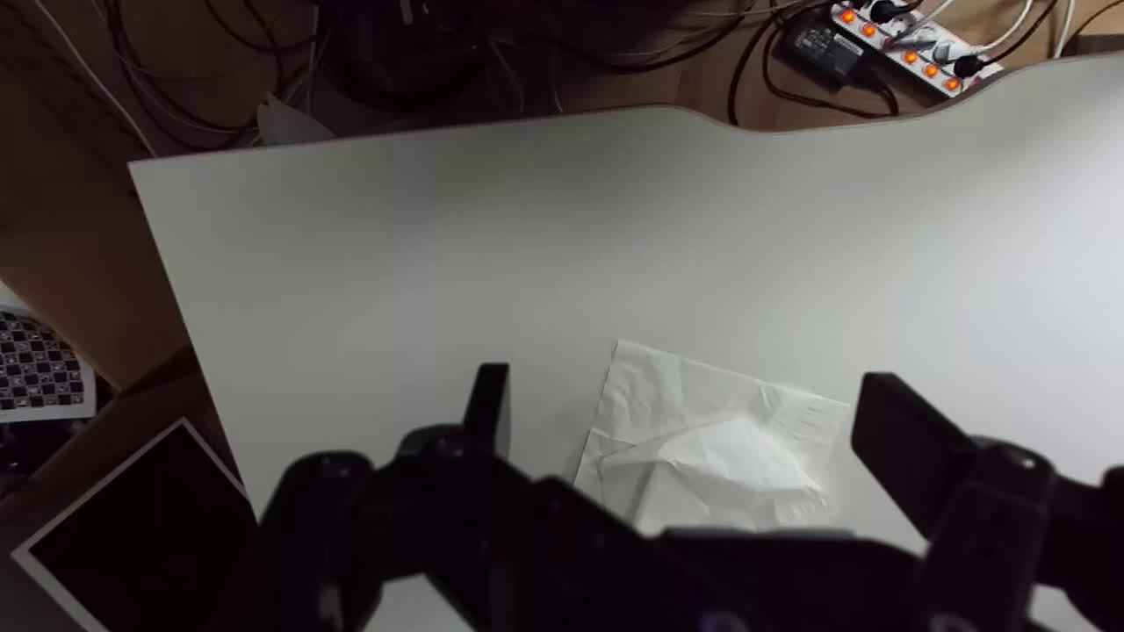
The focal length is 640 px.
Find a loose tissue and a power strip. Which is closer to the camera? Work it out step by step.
Loose tissue: pixel (702, 439), depth ≈ 58.1 cm
Power strip: pixel (913, 56), depth ≈ 122.3 cm
Comparison: 58.1 < 122.3
Closer: loose tissue
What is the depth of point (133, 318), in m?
1.256
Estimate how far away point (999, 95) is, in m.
0.475
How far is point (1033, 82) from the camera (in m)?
0.469
